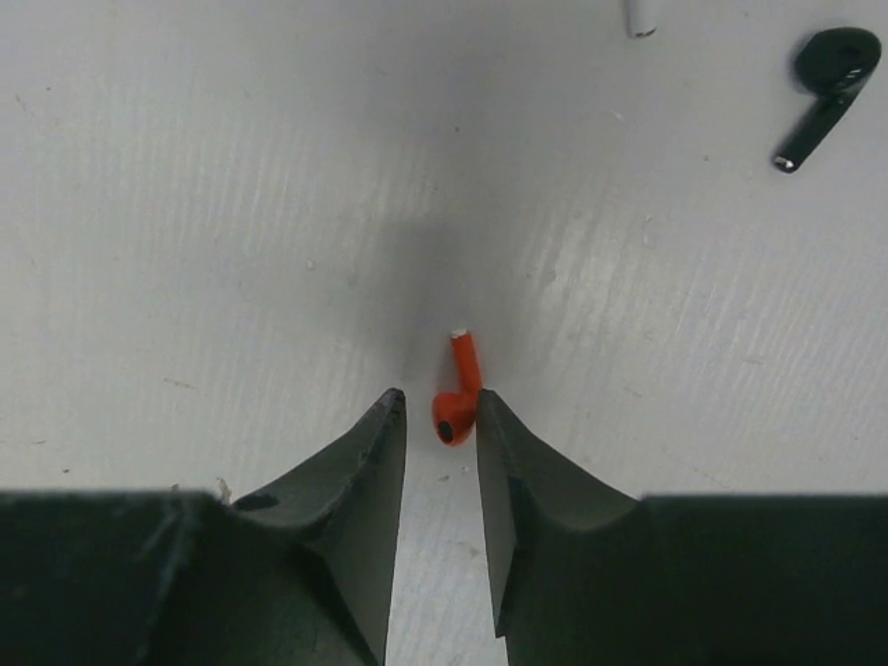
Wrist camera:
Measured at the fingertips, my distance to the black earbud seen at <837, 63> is 128 mm.
